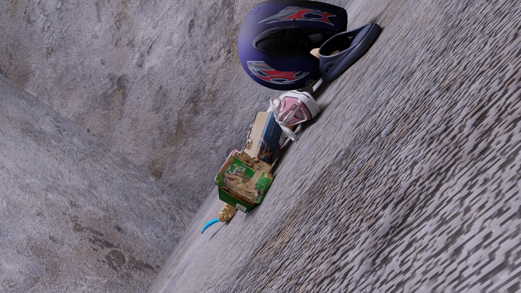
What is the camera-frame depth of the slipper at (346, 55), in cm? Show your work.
Opposite edges: (321, 78), (379, 25)
Actual size parallel to the image plane: about 19.7 cm
Size in the image = sqrt((379 - 321)^2 + (78 - 25)^2) = 79 px
Focal length: about 370 px
Depth = focal length * actual size / size in the image = 370 * 19.7 / 79 = 92.3 cm
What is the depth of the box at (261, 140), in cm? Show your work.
Opposite edges: (271, 111), (255, 157)
Actual size parallel to the image plane: about 13.3 cm
Size in the image = sqrt((271 - 255)^2 + (157 - 111)^2) = 49 px
Depth = focal length * actual size / size in the image = 370 * 13.3 / 49 = 100.4 cm
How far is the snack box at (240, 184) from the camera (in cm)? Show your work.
Opposite edges: (255, 158), (231, 205)
Actual size parallel to the image plane: about 12.9 cm
Size in the image = sqrt((255 - 231)^2 + (205 - 158)^2) = 53 px
Depth = focal length * actual size / size in the image = 370 * 12.9 / 53 = 90.1 cm
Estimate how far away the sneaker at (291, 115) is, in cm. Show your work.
Opposite edges: (271, 97), (297, 138)
Actual size parallel to the image plane: about 12.2 cm
Size in the image = sqrt((297 - 271)^2 + (138 - 97)^2) = 49 px
Depth = focal length * actual size / size in the image = 370 * 12.2 / 49 = 92.1 cm
